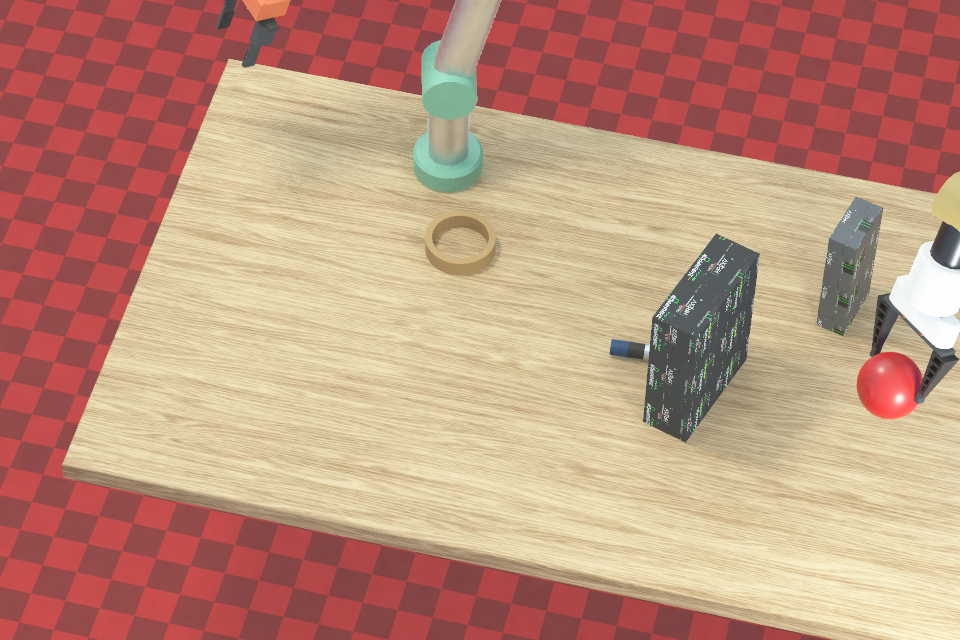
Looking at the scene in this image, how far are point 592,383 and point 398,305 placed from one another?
28.4 cm

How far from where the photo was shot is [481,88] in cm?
588.6

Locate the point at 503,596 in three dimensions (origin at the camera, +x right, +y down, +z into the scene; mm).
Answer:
(37, 435, 5184)

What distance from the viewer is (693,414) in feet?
13.734

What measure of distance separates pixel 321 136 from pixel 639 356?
0.580 meters

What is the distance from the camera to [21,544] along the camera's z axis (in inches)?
205.99

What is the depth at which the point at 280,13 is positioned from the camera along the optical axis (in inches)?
166.30

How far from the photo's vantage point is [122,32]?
19.551 feet

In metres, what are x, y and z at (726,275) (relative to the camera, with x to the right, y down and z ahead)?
(0.308, -0.056, 4.112)

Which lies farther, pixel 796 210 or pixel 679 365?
pixel 796 210

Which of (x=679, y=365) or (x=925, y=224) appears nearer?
(x=679, y=365)

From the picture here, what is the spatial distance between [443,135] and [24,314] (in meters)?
1.348

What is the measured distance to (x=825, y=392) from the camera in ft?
14.003

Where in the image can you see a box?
(849,266)

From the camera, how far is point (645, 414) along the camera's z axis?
13.835 ft

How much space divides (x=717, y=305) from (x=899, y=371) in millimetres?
352

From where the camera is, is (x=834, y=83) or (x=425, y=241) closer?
(x=425, y=241)

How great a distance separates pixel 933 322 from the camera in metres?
3.740
